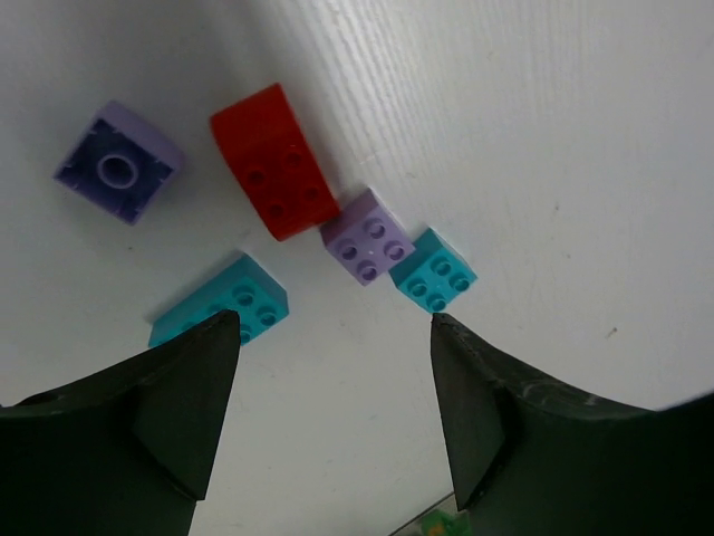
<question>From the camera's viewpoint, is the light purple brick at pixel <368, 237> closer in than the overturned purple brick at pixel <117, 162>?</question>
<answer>No.</answer>
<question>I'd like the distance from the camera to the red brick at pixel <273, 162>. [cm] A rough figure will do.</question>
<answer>17 centimetres.</answer>
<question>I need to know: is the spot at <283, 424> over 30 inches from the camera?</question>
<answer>No.</answer>
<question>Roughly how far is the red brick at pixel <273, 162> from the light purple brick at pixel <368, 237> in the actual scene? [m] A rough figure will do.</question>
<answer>0.05 metres.</answer>
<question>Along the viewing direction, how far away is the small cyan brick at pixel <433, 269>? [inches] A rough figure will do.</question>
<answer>8 inches.</answer>
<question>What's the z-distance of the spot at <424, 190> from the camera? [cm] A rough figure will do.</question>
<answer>21 centimetres.</answer>
